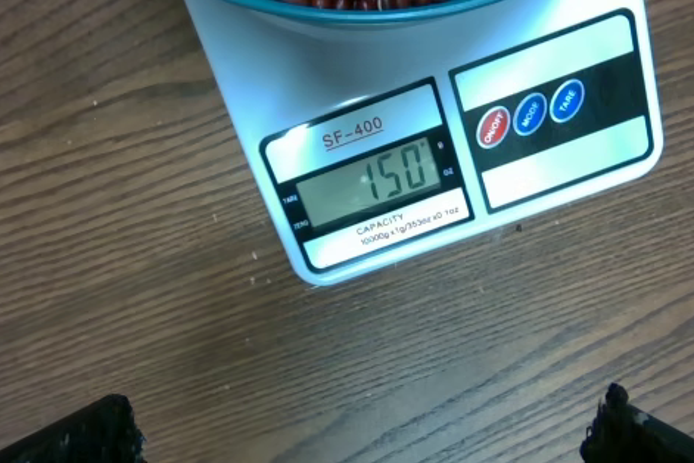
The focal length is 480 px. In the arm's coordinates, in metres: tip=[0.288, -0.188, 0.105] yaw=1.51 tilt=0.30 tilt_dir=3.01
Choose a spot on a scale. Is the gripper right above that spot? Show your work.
Scale: pixel (445, 151)
Where the gripper would land: (365, 291)
Gap right in the image ≈ 0.029 m
Gap up in the image ≈ 0.059 m
Image right, in the arm's axes = (cos(yaw), sin(yaw)) = (cos(1.51), sin(1.51)) = (0.061, 0.998)
Image up, in the arm's axes = (-sin(yaw), cos(yaw)) = (-0.998, 0.061)
Move = gap right × image right + gap up × image up = 0.029 × (0.061, 0.998) + 0.059 × (-0.998, 0.061) = (-0.057, 0.033) m
New position = tip + move = (0.288, -0.188) + (-0.057, 0.033) = (0.231, -0.155) m
Distance to move = √((-0.057)² + 0.033²) = 0.066 m
Lined up (within 0.02 m)? 0.066 ≥ 0.02, so no
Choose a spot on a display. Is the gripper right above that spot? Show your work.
Display: pixel (374, 183)
Where the gripper would land: (365, 291)
Gap right in the image ≈ 0.003 m
Gap up in the image ≈ 0.047 m
Image right, in the arm's axes = (cos(yaw), sin(yaw)) = (cos(1.51), sin(1.51)) = (0.061, 0.998)
Image up, in the arm's axes = (-sin(yaw), cos(yaw)) = (-0.998, 0.061)
Move = gap right × image right + gap up × image up = 0.003 × (0.061, 0.998) + 0.047 × (-0.998, 0.061) = (-0.047, 0.006) m
New position = tip + move = (0.288, -0.188) + (-0.047, 0.006) = (0.241, -0.182) m
Distance to move = √((-0.047)² + 0.006²) = 0.047 m
Lined up (within 0.02 m)? 0.047 ≥ 0.02, so no
